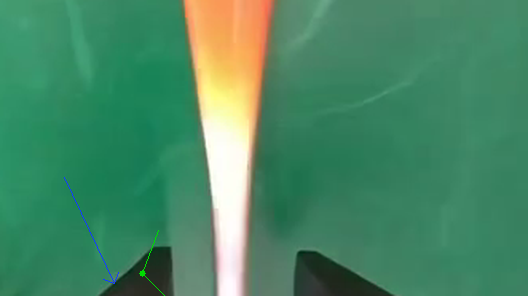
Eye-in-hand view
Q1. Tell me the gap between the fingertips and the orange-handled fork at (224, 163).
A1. 0.9 in.

